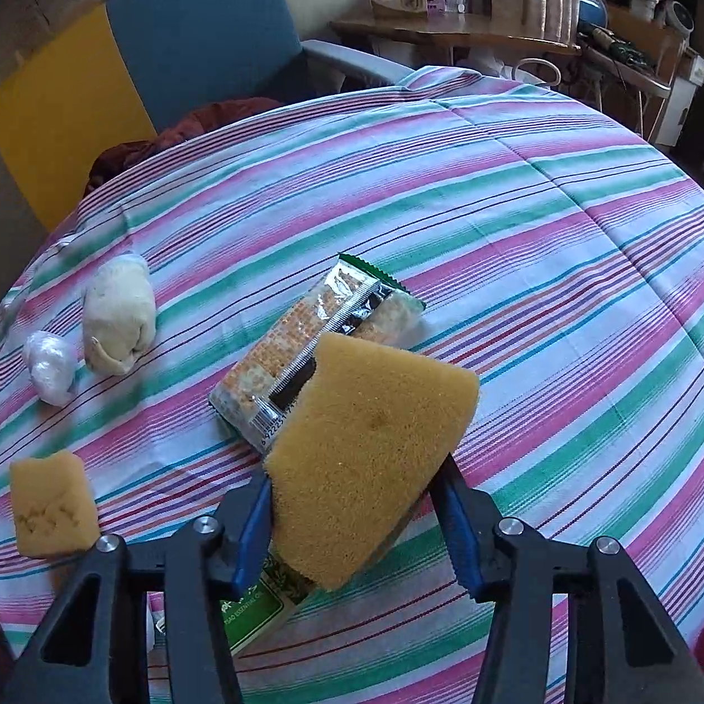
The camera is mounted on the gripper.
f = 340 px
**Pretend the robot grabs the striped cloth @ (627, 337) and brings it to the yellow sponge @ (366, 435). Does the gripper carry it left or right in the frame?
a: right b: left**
b: left

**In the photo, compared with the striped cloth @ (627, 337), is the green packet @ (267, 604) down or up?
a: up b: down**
b: down

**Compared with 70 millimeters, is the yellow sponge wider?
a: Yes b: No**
b: No

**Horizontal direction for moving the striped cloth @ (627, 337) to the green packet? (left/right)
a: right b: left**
b: left

